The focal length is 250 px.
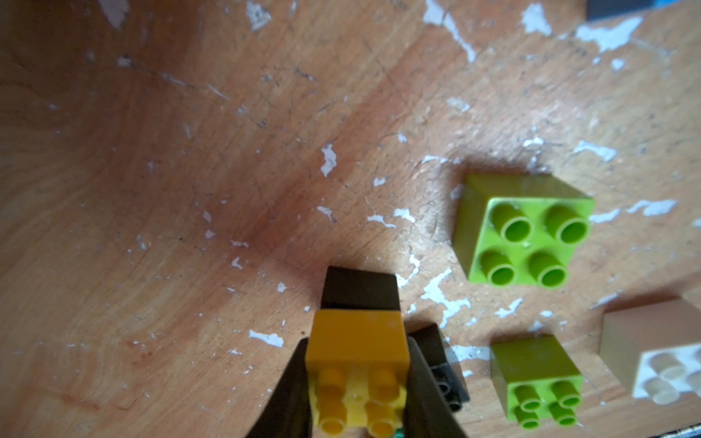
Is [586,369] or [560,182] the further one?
[586,369]

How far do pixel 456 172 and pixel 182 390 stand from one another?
7.91 inches

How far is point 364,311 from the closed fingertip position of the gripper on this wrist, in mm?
21

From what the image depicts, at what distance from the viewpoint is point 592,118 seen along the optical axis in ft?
0.25

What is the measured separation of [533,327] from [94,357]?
243mm

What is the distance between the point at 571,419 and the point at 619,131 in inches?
4.85

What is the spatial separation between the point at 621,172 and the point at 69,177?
0.20 metres

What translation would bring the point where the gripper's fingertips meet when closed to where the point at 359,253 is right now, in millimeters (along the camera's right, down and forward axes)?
(2, -34, 8)

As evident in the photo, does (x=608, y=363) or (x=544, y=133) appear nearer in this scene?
(x=544, y=133)

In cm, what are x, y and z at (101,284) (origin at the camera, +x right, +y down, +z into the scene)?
(-12.0, 3.2, 11.7)

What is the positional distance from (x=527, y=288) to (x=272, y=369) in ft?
0.46

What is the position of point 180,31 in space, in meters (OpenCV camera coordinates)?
(-0.050, -0.048, 0.070)

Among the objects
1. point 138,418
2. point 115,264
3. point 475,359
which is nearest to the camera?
point 115,264

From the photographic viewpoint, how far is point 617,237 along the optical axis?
0.315 feet

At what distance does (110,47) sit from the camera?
73 millimetres

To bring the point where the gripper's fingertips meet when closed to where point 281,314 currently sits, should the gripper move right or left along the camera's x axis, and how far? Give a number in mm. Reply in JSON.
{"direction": "left", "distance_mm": 36}

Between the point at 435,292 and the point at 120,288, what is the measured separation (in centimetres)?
14.9

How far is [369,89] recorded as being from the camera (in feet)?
0.25

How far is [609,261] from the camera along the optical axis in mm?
101

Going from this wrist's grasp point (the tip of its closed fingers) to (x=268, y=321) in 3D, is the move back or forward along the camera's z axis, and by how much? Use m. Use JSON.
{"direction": "forward", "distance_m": 0.029}

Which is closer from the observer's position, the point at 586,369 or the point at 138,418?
the point at 586,369

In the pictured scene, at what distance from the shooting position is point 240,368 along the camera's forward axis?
144 mm

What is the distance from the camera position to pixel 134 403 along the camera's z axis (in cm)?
16.6

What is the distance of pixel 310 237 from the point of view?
10.1cm

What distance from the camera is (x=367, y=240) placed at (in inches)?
3.95

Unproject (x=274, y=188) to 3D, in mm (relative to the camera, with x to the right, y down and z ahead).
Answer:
(-30, -8, 91)

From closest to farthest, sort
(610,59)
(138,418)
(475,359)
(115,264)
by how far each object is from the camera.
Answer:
(610,59) → (115,264) → (475,359) → (138,418)
